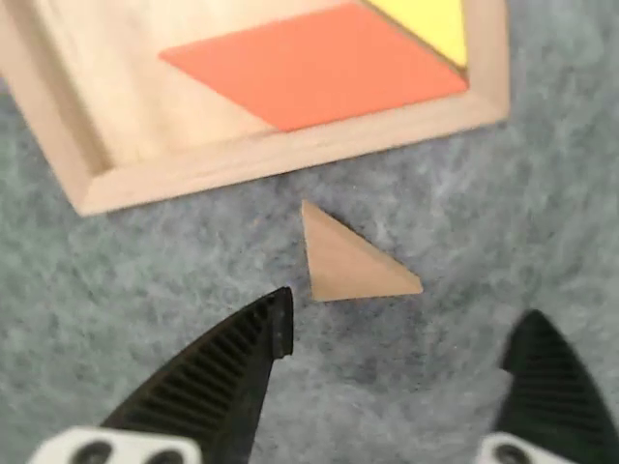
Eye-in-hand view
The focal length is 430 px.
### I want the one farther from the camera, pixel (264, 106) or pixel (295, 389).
Pixel (295, 389).

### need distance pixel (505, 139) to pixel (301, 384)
About 11.2 cm.

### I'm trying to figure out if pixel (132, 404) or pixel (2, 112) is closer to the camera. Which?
Pixel (132, 404).

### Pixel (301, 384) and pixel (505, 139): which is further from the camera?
Pixel (301, 384).

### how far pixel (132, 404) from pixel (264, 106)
About 7.5 cm.

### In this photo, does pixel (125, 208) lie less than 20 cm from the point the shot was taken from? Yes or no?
Yes.

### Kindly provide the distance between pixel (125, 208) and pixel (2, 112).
About 4.1 cm.

